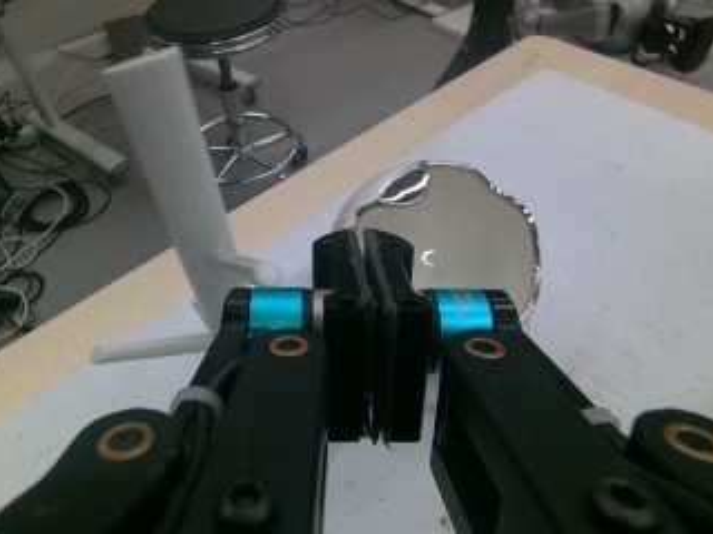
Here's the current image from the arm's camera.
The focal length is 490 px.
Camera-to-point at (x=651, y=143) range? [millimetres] Roughly 512mm
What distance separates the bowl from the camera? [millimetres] Roughly 335mm
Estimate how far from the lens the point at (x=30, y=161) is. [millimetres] Roughly 1505mm
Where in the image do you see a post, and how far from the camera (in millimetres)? (x=172, y=190), 149mm
